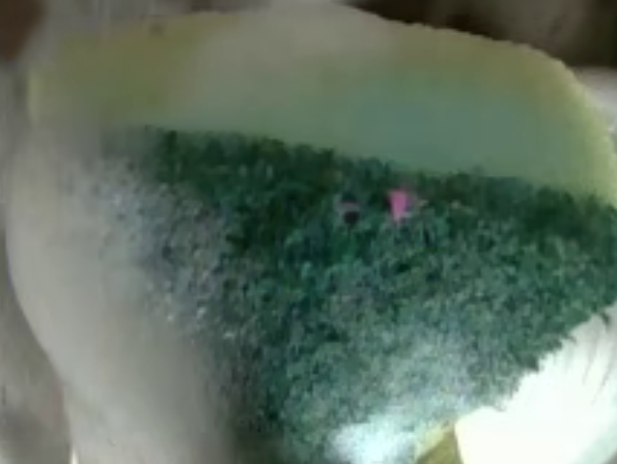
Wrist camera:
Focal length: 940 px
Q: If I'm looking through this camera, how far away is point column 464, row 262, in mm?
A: 79 millimeters
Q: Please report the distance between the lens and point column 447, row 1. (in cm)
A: 19.5 centimeters
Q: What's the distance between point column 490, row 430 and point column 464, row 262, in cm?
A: 19.6 centimeters
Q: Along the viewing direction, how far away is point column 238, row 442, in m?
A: 0.080 meters
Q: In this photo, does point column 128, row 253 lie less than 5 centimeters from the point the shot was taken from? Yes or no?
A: no
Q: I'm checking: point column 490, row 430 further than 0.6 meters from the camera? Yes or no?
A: no
